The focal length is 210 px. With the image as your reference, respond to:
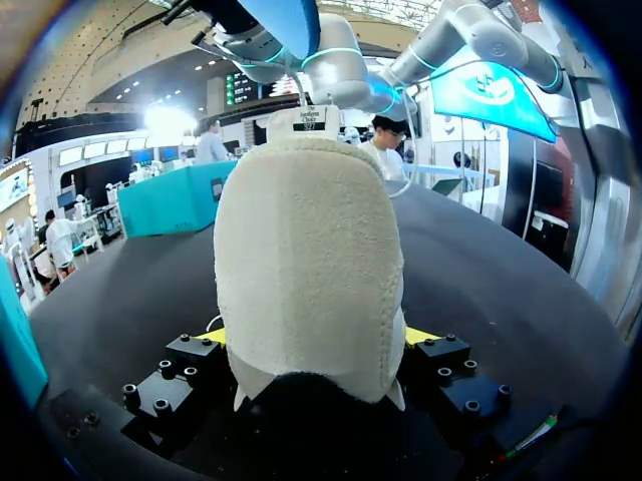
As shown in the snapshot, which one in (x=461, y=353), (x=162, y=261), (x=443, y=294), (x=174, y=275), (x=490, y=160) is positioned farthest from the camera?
(x=490, y=160)

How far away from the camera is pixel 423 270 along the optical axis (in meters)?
0.216

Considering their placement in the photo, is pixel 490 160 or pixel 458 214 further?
pixel 490 160

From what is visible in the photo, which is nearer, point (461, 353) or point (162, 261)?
point (461, 353)

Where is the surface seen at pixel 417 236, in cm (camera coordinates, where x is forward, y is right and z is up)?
(30.2, 15.2, 1.3)

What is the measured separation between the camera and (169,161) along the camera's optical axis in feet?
14.463

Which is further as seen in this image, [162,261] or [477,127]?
[477,127]

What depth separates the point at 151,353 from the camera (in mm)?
117

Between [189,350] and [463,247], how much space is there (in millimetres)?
327

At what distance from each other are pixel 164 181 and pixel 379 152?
1257mm

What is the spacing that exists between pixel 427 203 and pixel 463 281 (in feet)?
1.186

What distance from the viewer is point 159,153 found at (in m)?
4.144

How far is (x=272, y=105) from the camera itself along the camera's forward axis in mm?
4815

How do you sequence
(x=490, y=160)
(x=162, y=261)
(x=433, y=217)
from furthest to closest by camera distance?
(x=490, y=160) > (x=433, y=217) > (x=162, y=261)

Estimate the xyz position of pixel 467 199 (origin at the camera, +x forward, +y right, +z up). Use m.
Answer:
(1.560, 1.360, 0.416)

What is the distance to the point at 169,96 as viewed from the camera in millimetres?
3815

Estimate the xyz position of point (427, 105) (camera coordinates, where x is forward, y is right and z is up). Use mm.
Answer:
(3657, 2526, 3247)

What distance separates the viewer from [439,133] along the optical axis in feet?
11.288

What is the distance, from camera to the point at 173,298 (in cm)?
18.9

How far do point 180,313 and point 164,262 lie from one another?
0.521 feet

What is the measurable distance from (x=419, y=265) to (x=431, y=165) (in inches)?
84.82

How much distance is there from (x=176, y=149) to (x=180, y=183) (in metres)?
6.151

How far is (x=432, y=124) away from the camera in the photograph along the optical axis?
3.600 metres
